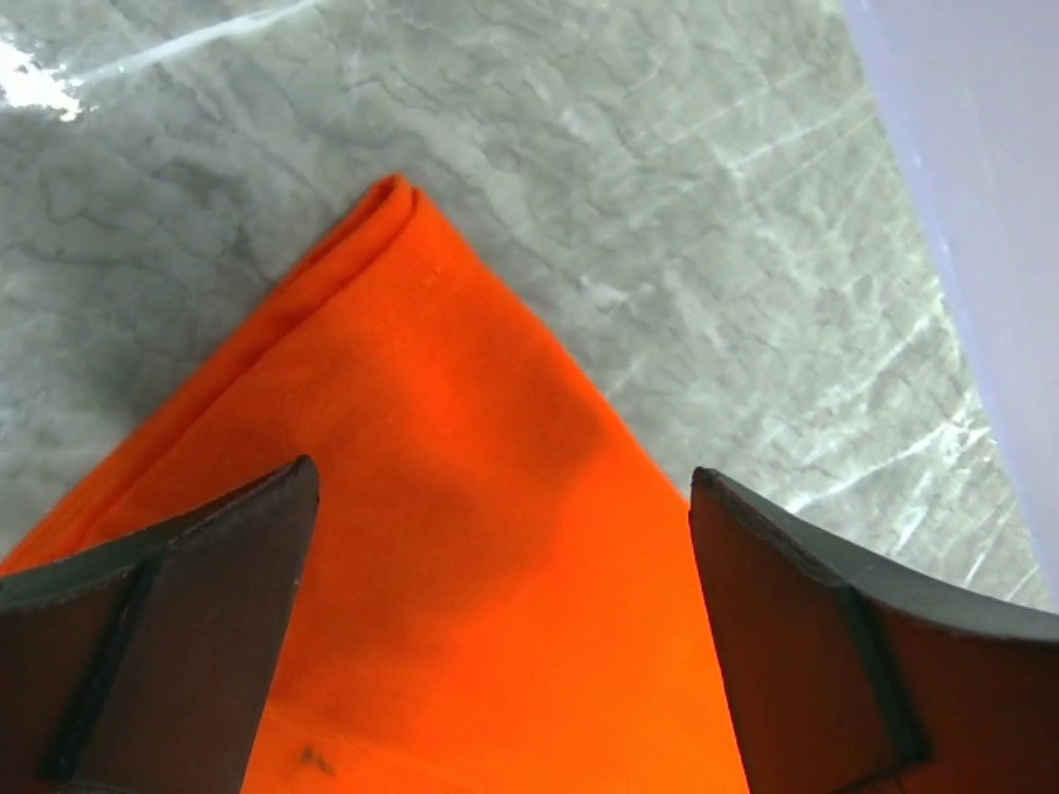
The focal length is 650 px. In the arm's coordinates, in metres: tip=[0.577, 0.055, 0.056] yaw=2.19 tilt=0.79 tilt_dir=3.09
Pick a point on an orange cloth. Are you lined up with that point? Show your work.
Orange cloth: pixel (498, 632)
Where the gripper would land, going straight down: (447, 440)
Offset right in the picture ≈ 0.017 m
Offset up in the picture ≈ -0.069 m
Picture right, in the arm's axes = (cos(yaw), sin(yaw)) = (cos(2.19), sin(2.19)) = (-0.580, 0.814)
Picture up, in the arm's axes = (-sin(yaw), cos(yaw)) = (-0.814, -0.580)
Move = offset right · picture right + offset up · picture up = 0.017 · (-0.580, 0.814) + (-0.069) · (-0.814, -0.580) = (0.046, 0.054) m
Target = tip + move = (0.577, 0.055) + (0.046, 0.054) = (0.623, 0.109) m
Length of the move = √(0.046² + 0.054²) = 0.071 m
Lined up (within 0.02 m)? 0.071 ≥ 0.02, so no
